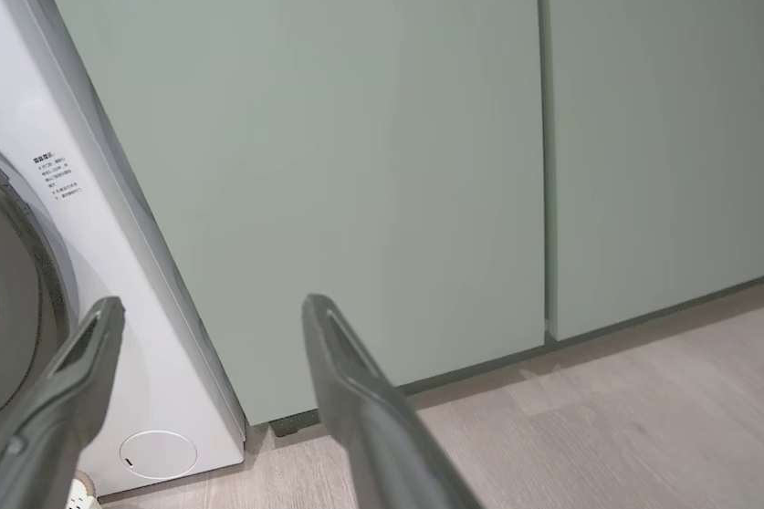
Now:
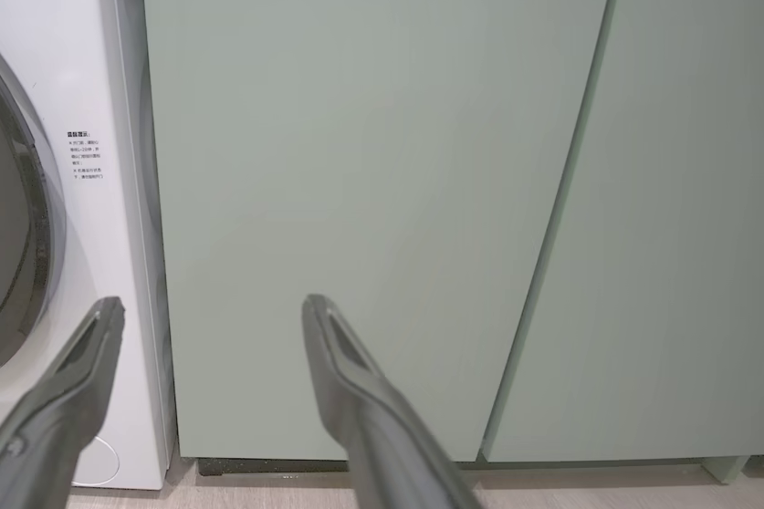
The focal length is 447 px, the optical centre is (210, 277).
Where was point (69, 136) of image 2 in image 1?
[36, 162]
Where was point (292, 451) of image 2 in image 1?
hidden
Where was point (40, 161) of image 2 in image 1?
[19, 196]
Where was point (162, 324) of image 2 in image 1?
[189, 309]
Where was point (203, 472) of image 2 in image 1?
[278, 433]
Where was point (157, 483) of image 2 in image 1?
[237, 456]
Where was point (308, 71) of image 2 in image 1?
[239, 15]
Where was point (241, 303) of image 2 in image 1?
[256, 264]
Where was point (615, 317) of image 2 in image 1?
[645, 153]
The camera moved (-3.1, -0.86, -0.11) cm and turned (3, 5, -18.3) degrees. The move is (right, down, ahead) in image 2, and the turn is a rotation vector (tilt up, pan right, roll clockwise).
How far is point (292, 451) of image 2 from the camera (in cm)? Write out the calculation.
Match in image 1: hidden, so can't triangulate
Estimated depth ~ 63.9 cm
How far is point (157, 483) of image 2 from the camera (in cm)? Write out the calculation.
Match in image 1: (237, 456)
Lens distortion: small
Corrected for the turn = (237, 456) rotated by (-3, -5, 18.3) degrees = (136, 477)
Disparity in x = 136 - 157 = -21 px
Pixels from centre = 136 - 210 = -74 px
Depth = (focal length * move right - pixels from centre * move ahead) / disparity = (447 * (-3.1) - (-74) * (-0.11)) / (-21) = (-1385.7 - 8.14) / (-21) = -1393.84 / (-21) = 66.4 cm
